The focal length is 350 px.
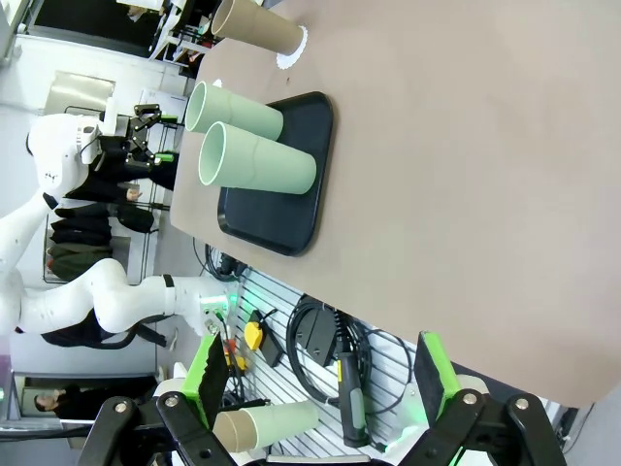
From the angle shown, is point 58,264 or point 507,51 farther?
point 58,264

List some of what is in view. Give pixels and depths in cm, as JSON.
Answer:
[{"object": "paper cup", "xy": [267, 427], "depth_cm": 60.9}]

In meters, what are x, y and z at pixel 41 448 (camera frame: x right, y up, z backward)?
(-3.395, -2.580, -2.886)

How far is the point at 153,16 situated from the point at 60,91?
1.494 metres

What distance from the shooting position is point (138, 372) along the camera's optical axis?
4.466 metres

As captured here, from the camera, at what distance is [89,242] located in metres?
3.505

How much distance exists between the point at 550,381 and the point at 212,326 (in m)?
0.886

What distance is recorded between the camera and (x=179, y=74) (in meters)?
3.582

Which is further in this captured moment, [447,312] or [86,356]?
[86,356]

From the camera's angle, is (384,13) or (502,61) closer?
(502,61)

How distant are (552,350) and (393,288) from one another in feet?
0.649

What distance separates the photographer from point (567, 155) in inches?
10.07

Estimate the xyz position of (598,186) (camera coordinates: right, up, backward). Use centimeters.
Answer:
(25.0, 4.8, -23.2)

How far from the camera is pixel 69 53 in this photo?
305.6cm

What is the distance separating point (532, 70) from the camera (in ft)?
0.911

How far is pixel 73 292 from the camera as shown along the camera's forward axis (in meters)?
0.792

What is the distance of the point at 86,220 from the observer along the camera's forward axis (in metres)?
3.441

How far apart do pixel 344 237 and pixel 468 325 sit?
20.6 cm
